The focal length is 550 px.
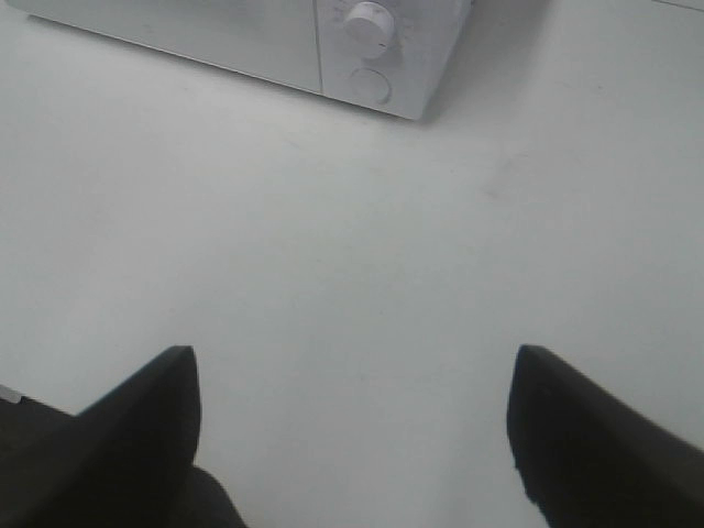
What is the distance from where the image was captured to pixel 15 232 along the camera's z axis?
452mm

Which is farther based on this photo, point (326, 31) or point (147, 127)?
point (147, 127)

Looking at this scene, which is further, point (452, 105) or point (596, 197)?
point (452, 105)

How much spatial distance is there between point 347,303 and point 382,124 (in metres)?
0.18

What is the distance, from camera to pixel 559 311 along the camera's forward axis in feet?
1.33

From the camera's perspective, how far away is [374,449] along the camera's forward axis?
0.36m

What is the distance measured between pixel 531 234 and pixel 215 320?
0.26m

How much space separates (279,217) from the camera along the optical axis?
45.3 centimetres

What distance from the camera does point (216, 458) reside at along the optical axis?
1.192 feet

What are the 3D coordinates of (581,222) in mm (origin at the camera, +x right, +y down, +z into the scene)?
(184, -16, 444)

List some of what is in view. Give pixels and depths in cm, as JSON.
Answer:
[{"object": "microwave", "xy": [275, 40], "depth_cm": 46.0}]

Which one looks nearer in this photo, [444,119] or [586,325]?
[586,325]

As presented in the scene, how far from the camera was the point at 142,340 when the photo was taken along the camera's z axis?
15.89 inches

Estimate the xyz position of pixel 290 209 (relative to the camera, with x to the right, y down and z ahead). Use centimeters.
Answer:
(-5.1, -2.8, 45.6)

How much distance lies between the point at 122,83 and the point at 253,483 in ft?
1.26

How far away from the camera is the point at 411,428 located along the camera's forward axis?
1.211 feet

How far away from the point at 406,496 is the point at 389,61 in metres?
0.31

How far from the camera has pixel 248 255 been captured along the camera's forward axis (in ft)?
1.43
